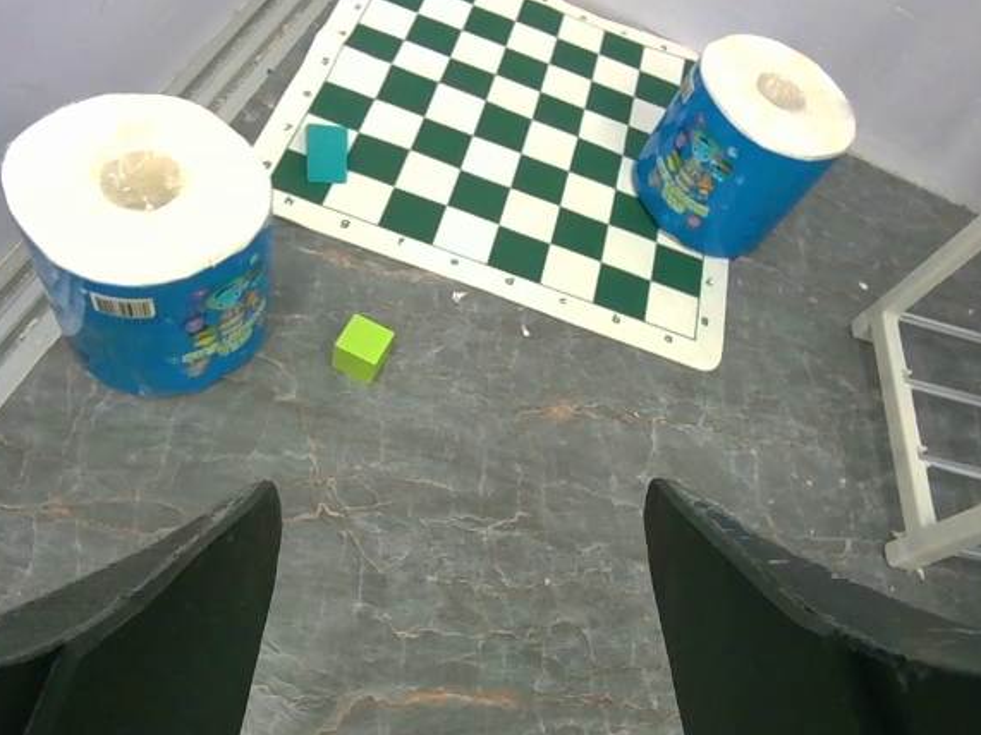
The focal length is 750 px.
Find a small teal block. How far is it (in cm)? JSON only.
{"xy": [325, 145], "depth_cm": 47.4}
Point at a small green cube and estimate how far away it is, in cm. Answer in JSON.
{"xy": [361, 347], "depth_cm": 40.5}
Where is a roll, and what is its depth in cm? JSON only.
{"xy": [140, 193], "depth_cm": 32.0}
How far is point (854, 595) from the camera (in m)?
0.091
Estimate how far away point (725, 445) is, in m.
0.464
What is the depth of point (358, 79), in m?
0.530
